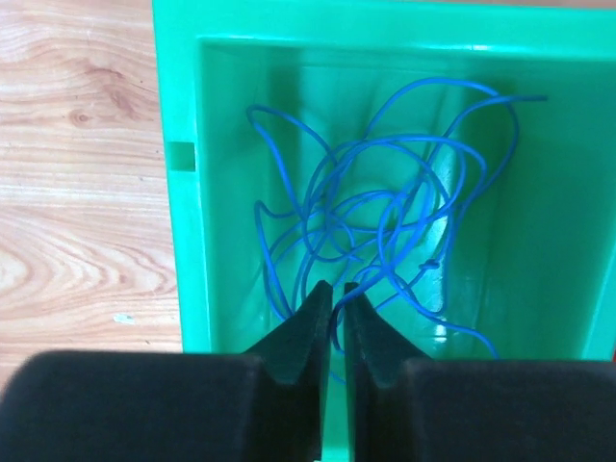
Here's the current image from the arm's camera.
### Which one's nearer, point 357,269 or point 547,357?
point 547,357

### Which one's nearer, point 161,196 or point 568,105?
point 568,105

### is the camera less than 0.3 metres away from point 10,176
yep

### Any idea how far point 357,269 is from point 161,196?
0.092 metres

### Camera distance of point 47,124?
0.182 metres

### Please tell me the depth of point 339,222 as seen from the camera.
0.180 metres

